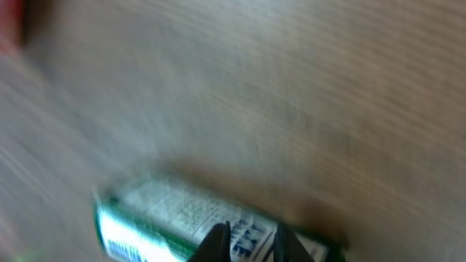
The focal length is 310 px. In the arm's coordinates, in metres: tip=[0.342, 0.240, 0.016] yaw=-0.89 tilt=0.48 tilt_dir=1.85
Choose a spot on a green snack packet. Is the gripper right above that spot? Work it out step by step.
Green snack packet: pixel (158, 214)
Going straight down, the gripper lands at: (282, 199)
Error right in the picture ≈ -0.043 m
Error up in the picture ≈ -0.007 m
Picture right, in the arm's axes = (cos(yaw), sin(yaw)) = (cos(-0.89), sin(-0.89)) = (0.629, -0.777)
Picture up, in the arm's axes = (-sin(yaw), cos(yaw)) = (0.777, 0.629)
Move = error right × picture right + error up × picture up = -0.043 × (0.629, -0.777) + (-0.007) × (0.777, 0.629) = (-0.032, 0.029) m
New position = tip + move = (0.342, 0.240) + (-0.032, 0.029) = (0.310, 0.269) m
Distance to move = √((-0.032)² + 0.029²) = 0.043 m
Lined up (within 0.02 m)? 0.043 ≥ 0.02, so no
